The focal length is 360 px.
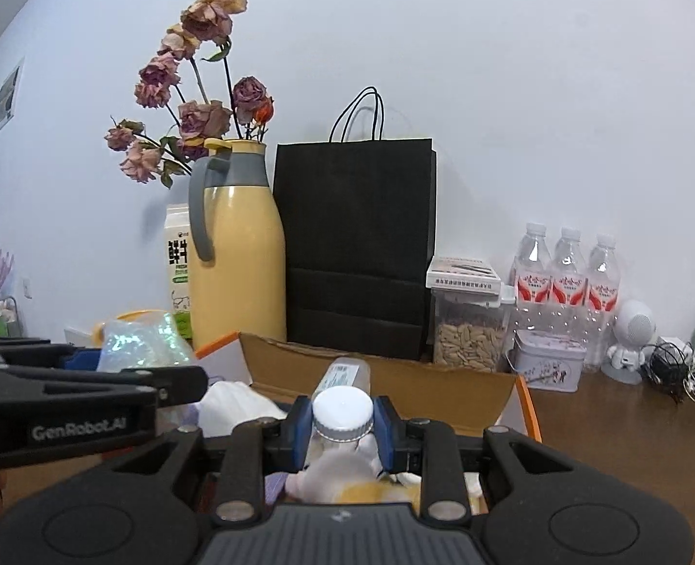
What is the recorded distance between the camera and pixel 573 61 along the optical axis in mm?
451

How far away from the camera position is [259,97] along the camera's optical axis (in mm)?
454

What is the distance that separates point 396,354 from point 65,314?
1203 mm

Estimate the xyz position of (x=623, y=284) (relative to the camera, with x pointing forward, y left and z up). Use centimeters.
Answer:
(49.2, -47.7, 1.0)

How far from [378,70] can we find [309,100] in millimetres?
140

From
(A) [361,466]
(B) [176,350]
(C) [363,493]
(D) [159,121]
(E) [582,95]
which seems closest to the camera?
(B) [176,350]

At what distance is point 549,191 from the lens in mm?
516

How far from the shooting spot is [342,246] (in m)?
0.53

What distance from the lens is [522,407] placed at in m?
0.27

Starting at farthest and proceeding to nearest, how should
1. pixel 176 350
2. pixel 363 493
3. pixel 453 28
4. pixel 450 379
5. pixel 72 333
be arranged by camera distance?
1. pixel 72 333
2. pixel 453 28
3. pixel 450 379
4. pixel 363 493
5. pixel 176 350

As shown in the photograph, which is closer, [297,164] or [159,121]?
[297,164]

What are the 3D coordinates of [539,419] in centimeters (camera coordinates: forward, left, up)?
(36.5, -23.2, -15.8)

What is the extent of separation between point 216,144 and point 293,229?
19.4cm

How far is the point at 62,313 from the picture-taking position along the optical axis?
1023mm

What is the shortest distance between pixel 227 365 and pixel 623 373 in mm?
608

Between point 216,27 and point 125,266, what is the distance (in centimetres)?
71.8

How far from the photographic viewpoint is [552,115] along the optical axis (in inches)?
19.25

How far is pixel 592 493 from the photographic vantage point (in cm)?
4.8

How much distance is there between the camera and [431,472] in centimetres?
6.8

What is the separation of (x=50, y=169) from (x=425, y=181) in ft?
4.29

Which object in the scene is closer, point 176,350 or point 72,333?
point 176,350

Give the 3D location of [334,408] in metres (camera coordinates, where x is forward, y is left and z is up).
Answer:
(0.125, 0.005, -0.045)

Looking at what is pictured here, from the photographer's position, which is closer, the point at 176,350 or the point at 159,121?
the point at 176,350
